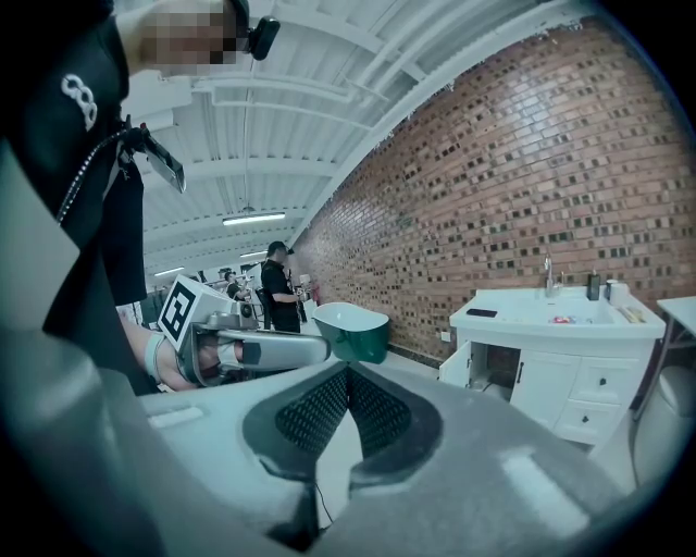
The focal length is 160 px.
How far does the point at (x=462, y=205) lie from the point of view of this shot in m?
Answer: 1.01
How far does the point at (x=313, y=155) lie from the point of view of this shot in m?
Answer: 2.02
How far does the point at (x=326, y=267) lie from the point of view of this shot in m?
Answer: 3.22
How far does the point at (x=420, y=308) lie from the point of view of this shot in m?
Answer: 1.56
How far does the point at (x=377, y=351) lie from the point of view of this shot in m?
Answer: 1.80
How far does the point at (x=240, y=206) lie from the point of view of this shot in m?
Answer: 2.79
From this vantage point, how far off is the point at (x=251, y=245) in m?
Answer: 5.13
